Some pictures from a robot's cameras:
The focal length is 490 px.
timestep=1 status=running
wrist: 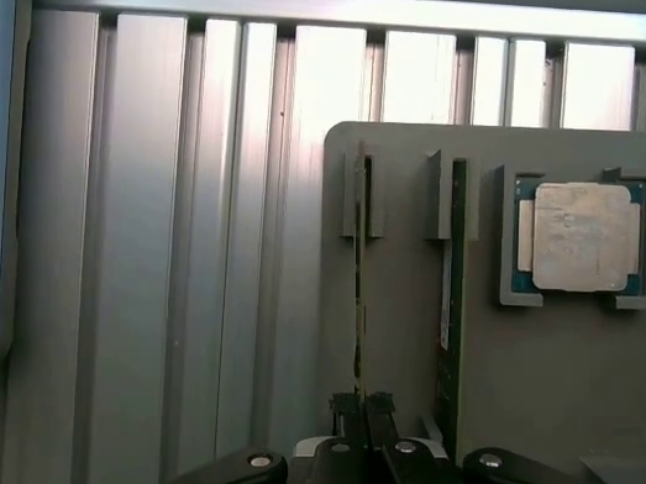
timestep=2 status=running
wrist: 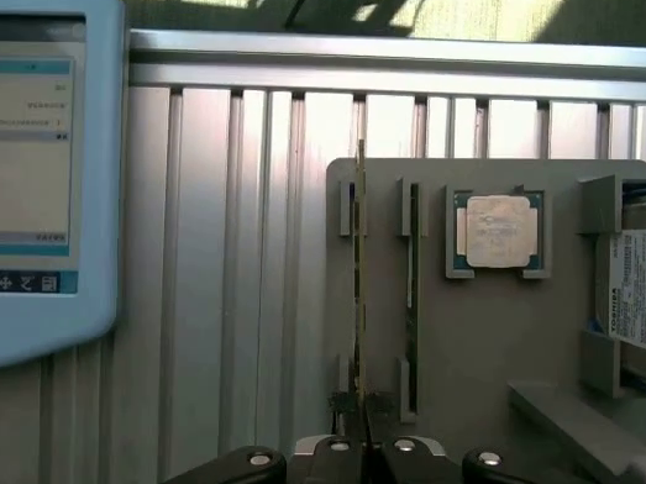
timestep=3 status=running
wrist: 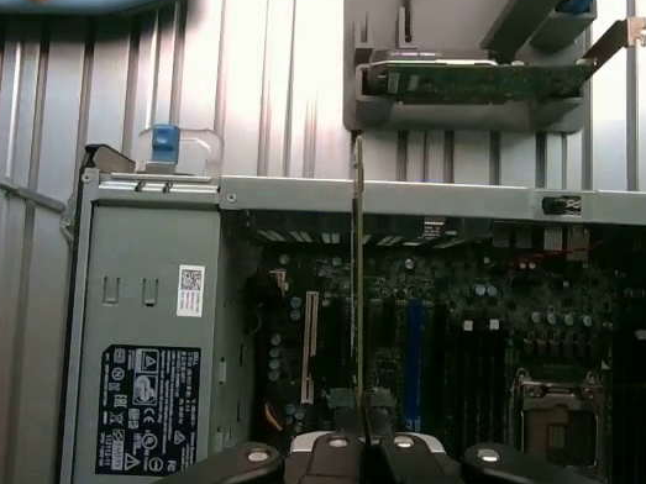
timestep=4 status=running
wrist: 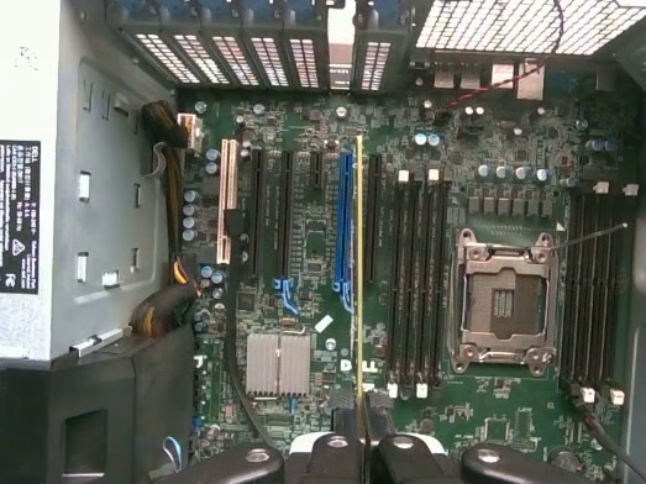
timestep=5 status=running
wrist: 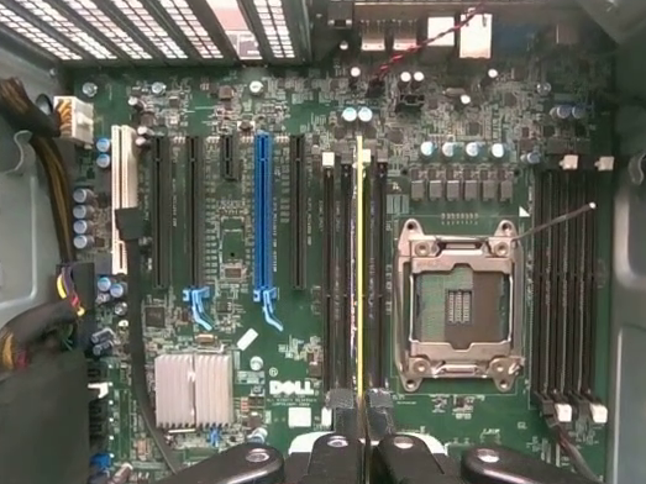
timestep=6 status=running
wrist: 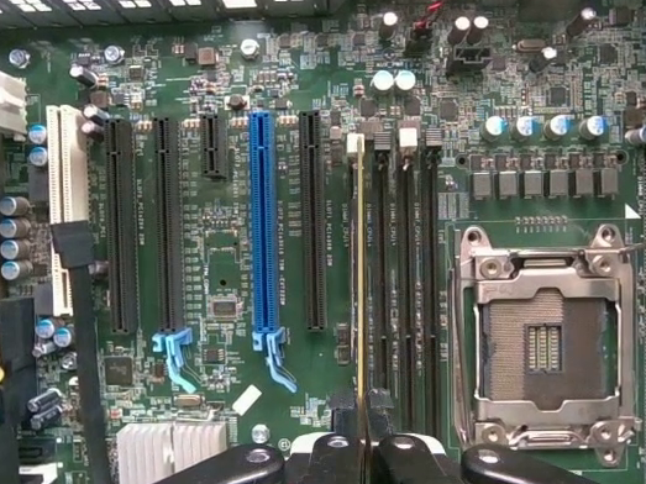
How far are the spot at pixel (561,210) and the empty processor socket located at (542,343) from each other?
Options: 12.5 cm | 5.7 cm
5.7 cm

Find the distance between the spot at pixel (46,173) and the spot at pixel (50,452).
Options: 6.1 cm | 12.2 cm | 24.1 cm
12.2 cm

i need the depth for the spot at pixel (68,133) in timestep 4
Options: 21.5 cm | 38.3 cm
21.5 cm

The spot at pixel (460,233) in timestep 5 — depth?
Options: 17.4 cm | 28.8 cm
28.8 cm

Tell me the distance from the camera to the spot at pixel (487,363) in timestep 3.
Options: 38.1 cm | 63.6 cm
38.1 cm

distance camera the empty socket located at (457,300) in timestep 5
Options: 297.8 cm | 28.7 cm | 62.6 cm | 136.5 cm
28.7 cm

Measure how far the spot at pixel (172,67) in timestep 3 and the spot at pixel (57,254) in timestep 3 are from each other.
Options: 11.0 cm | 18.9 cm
18.9 cm

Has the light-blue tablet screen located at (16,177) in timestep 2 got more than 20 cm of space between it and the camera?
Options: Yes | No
Yes

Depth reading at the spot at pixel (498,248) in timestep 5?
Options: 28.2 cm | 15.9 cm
28.2 cm

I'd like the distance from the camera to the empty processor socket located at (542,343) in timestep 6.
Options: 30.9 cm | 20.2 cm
20.2 cm

